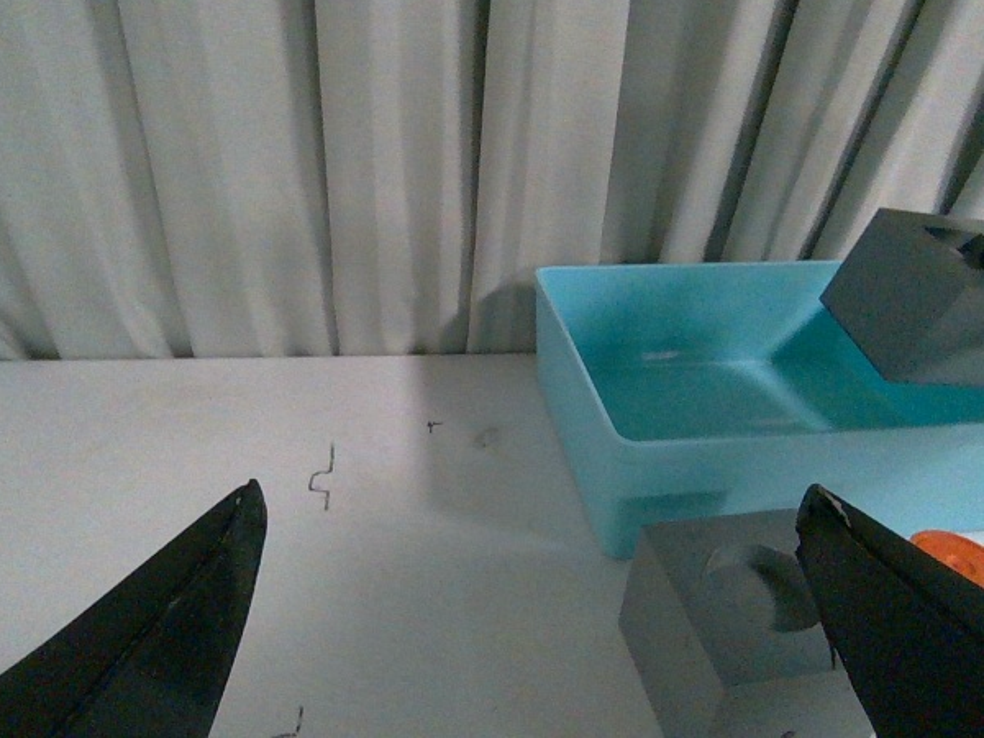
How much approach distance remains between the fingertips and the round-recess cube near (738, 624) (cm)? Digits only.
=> 10.9
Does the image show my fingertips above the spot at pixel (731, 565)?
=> yes
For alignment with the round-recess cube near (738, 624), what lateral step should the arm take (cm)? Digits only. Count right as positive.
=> 11.3
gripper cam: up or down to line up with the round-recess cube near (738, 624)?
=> down
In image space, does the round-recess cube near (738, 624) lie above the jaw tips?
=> no
